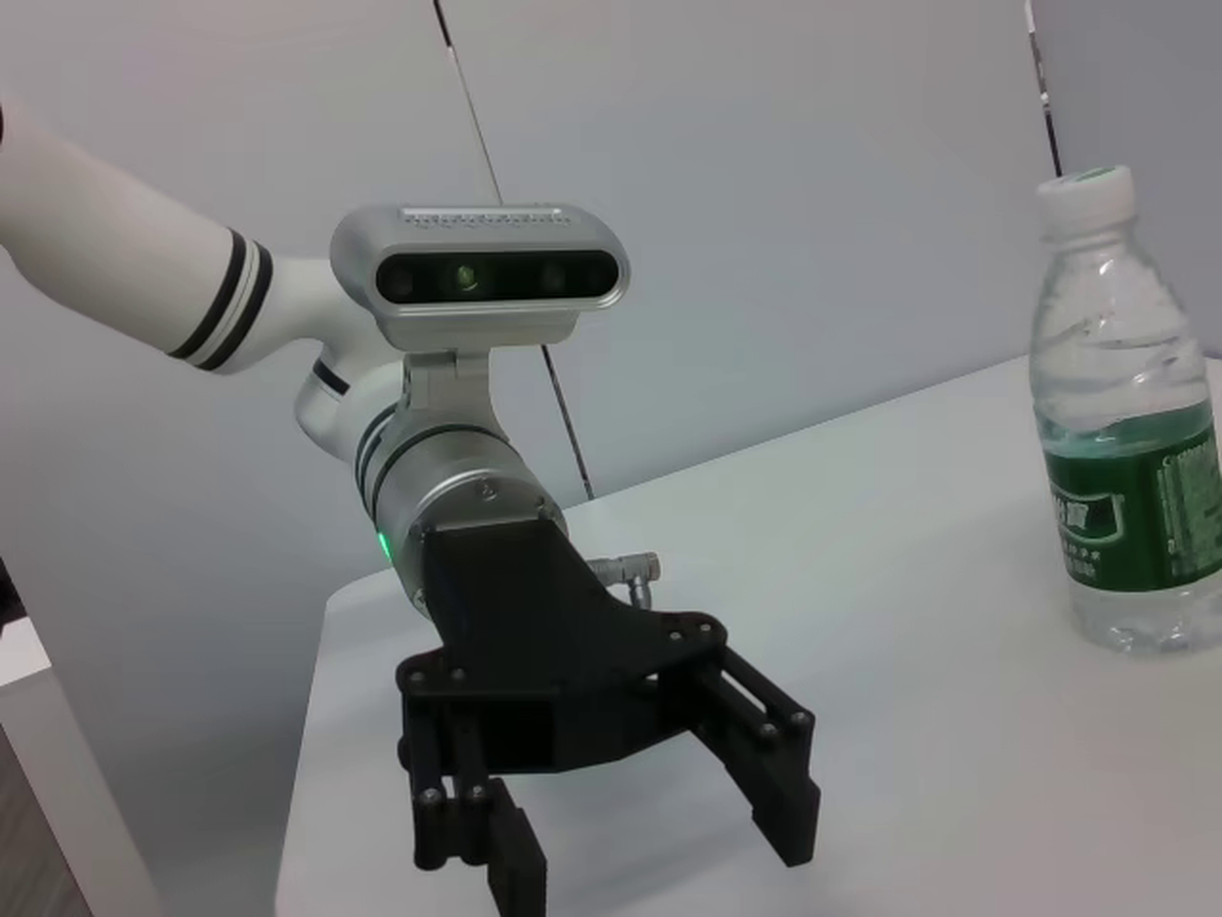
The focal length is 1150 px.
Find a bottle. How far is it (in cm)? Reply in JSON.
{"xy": [1127, 442], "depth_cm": 40.6}
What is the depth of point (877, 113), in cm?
82.5
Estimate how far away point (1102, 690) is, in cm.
42.9
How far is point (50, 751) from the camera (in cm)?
148.1
